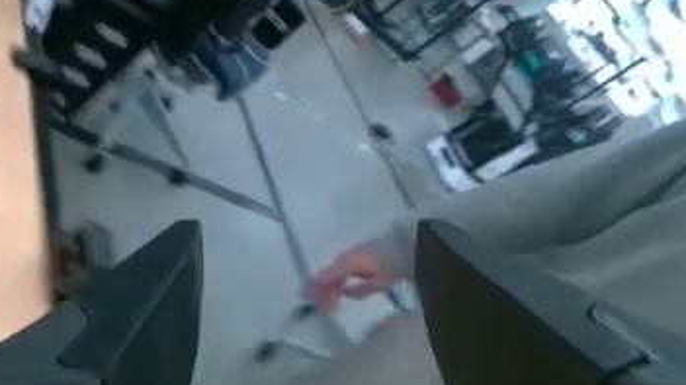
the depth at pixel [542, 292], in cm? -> 8.2 cm
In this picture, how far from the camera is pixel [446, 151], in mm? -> 5102 mm
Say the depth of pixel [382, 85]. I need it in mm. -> 5072 mm
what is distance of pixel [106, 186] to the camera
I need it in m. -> 1.915 m
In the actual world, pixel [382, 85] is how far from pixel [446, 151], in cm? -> 72.4 cm
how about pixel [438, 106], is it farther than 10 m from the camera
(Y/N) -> N
